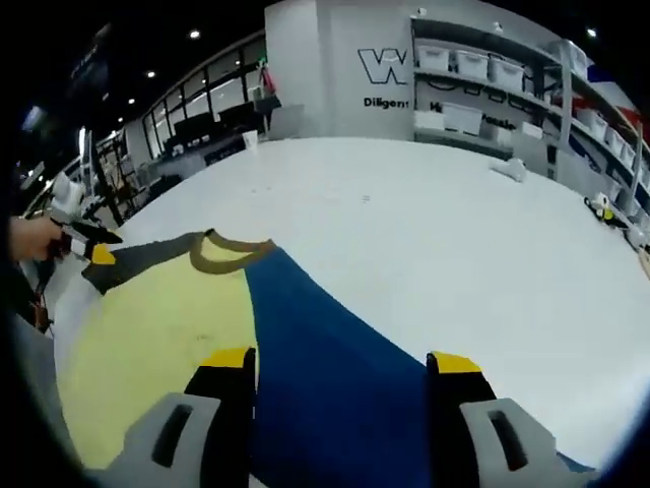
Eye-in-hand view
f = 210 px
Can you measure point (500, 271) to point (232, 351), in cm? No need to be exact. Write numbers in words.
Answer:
twenty-six centimetres
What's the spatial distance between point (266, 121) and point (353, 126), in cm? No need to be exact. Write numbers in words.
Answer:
one hundred four centimetres
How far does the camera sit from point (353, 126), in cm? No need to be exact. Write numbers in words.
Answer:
two hundred nineteen centimetres
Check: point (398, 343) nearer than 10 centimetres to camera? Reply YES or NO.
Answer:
NO
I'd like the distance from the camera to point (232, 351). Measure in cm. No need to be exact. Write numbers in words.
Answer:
ten centimetres
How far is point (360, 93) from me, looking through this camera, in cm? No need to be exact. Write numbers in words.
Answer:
one hundred ninety-two centimetres
